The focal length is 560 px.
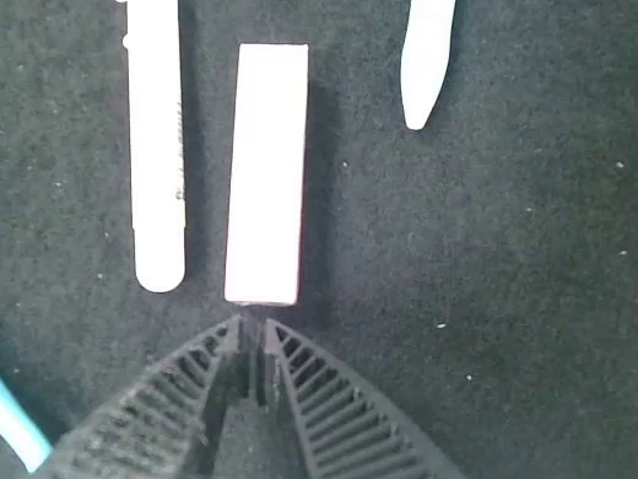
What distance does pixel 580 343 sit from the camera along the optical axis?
14.1 centimetres

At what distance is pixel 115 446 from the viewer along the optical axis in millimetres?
85

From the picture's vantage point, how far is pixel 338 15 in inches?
5.74

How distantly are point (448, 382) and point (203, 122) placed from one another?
0.091 m

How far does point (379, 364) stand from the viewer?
14.0cm

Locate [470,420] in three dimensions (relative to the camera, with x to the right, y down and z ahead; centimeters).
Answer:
(3.8, 4.5, 14.0)

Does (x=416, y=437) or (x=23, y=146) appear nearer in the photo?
(x=416, y=437)

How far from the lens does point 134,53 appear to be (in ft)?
0.457

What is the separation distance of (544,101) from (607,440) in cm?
8.6

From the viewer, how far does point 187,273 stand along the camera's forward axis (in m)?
0.141

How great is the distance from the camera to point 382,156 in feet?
0.472

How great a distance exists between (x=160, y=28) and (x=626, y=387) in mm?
147

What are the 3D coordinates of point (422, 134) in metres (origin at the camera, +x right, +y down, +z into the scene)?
(0.026, -0.027, 0.144)

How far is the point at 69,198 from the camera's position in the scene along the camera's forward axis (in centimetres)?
14.1

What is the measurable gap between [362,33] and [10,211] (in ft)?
0.335

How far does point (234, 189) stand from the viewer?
12.7 cm

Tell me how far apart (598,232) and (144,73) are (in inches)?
4.74

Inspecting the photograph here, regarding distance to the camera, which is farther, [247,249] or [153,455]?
[247,249]

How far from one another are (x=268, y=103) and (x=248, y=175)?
0.017 meters

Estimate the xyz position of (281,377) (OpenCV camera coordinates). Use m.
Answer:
(-0.007, 0.027, 0.109)
